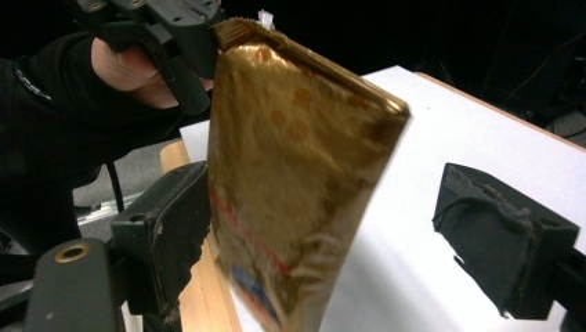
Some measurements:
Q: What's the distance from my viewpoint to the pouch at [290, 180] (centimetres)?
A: 9.1 centimetres.
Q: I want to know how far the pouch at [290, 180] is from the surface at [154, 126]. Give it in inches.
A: Best guess: 9.5 inches.
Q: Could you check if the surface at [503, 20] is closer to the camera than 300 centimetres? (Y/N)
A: Y.
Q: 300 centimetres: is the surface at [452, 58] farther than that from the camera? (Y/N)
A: N.
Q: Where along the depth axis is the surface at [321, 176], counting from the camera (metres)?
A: It's 0.082 metres away.
